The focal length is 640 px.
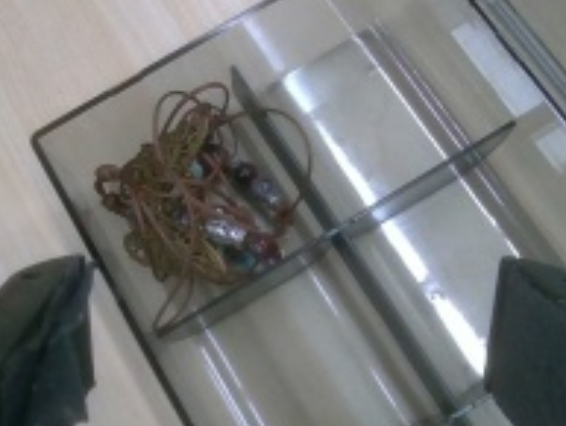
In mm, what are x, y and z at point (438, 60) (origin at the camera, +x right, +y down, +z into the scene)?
(51, -50, 220)

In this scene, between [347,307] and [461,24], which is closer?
[347,307]

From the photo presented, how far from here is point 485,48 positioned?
0.721 feet

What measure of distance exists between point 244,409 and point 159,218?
6.3 centimetres

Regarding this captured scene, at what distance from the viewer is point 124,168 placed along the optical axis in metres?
0.187

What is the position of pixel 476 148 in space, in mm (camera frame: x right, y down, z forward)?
(55, -18, 191)

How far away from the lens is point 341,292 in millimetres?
200

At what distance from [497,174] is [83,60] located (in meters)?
0.145

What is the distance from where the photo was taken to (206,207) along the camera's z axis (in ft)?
0.599

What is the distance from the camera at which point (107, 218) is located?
0.682 ft

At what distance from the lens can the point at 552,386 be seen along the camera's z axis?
0.087 m

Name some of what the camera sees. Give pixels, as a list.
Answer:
- beaded cord necklace [197, 201]
- clear organizer box [373, 386]

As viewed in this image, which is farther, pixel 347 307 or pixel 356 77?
pixel 356 77

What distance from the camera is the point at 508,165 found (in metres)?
0.210

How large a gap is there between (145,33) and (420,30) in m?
0.095

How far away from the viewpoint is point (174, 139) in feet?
0.622

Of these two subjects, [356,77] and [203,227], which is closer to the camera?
[203,227]

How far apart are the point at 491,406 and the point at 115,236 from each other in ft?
0.417
